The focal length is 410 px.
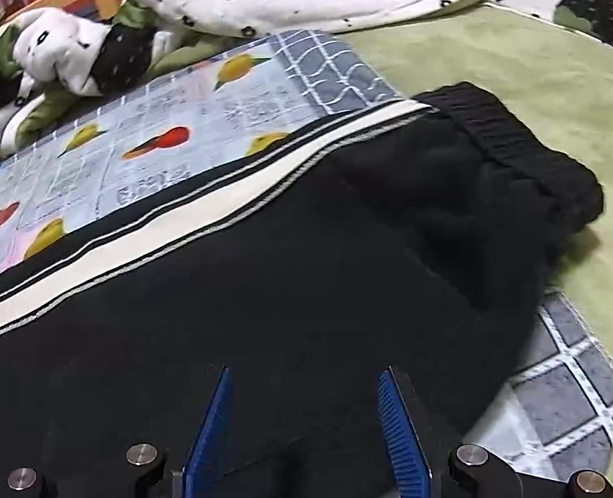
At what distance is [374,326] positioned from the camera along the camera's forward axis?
0.191m

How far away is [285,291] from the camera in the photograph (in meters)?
0.224

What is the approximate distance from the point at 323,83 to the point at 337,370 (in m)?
0.363

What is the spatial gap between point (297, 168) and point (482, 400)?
191 millimetres

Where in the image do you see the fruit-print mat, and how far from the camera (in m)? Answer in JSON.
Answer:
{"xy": [165, 117], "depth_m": 0.487}

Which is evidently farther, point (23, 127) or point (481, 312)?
point (23, 127)

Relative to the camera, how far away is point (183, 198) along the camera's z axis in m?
0.300

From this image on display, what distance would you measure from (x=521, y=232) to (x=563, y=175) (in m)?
0.059

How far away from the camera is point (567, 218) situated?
18.4 cm

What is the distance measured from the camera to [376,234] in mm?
231

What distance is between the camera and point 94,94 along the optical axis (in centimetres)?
59.1

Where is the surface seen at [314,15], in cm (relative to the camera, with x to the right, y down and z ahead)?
(1.4, -39.8, 62.0)

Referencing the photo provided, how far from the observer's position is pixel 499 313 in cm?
16.7

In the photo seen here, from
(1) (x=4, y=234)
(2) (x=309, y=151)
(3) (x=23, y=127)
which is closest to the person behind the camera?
(2) (x=309, y=151)

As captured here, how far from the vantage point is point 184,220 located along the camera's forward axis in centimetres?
28.6

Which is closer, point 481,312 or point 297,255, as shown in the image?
point 481,312

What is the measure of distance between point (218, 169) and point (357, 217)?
0.128m

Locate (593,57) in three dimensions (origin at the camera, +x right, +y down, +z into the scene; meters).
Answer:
(0.419, -0.289, 0.449)
